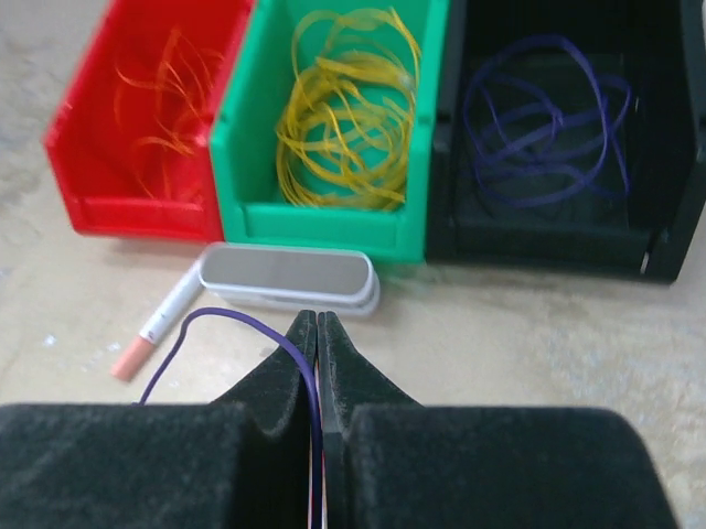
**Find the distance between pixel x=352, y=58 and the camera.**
13.8 in

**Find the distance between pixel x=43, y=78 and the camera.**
17.4 in

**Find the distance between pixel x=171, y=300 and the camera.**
12.2 in

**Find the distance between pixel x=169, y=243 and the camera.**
13.4 in

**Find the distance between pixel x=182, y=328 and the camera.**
12.0 in

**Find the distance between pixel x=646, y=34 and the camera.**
11.2 in

